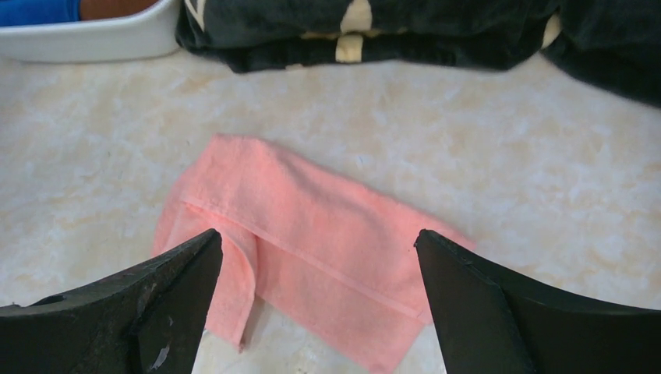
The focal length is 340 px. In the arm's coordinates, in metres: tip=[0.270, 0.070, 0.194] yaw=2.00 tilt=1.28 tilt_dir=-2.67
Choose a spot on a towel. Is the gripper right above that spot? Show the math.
Towel: pixel (319, 235)
Going straight down, the gripper lands at: (354, 287)
Gap right in the picture ~ -0.033 m
Gap up in the picture ~ 0.051 m
Picture right, in the arm's axes = (cos(yaw), sin(yaw)) = (cos(2.00), sin(2.00)) = (-0.416, 0.909)
Picture up, in the arm's axes = (-sin(yaw), cos(yaw)) = (-0.909, -0.416)
Move = gap right * picture right + gap up * picture up = -0.033 * (-0.416, 0.909) + 0.051 * (-0.909, -0.416) = (-0.033, -0.051) m
Target = tip + move = (0.270, 0.070) + (-0.033, -0.051) = (0.237, 0.019) m
Length of the move = sqrt((-0.033)**2 + (-0.051)**2) = 0.061 m
Lined up (within 0.02 m)? 0.061 >= 0.02, so no
